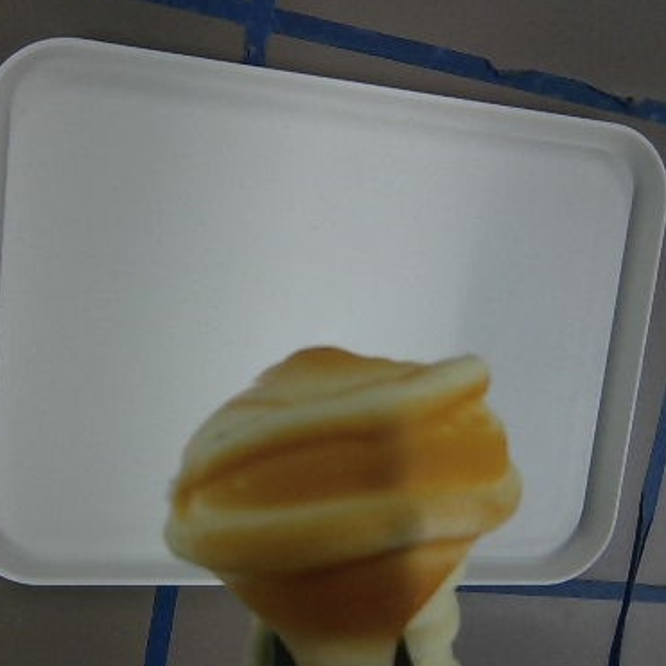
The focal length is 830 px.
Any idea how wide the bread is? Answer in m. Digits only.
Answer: 0.045
